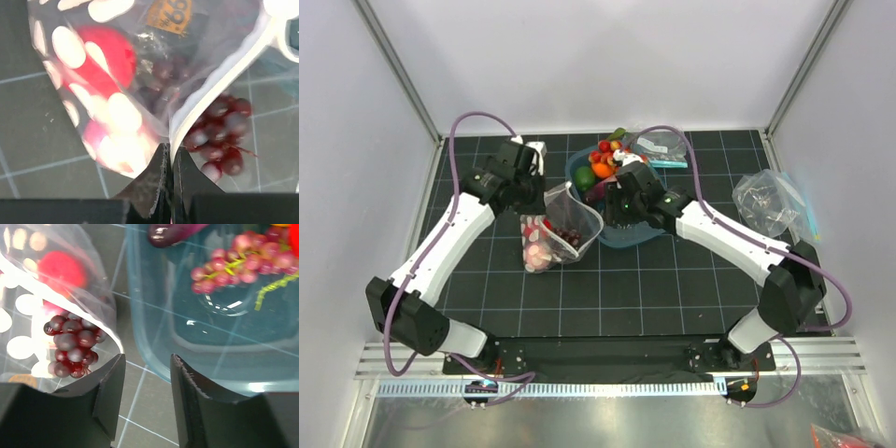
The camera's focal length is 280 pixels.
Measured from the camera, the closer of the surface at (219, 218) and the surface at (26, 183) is the surface at (219, 218).
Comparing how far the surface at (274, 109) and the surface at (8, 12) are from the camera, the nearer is the surface at (8, 12).
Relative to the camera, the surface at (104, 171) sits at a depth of 14 inches.
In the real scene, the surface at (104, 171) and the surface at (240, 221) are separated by 14 inches, point to point.
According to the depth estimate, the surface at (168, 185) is 4 inches from the camera.
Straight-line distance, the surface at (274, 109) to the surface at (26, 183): 13 inches.
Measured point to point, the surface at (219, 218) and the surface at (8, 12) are 13 inches apart.
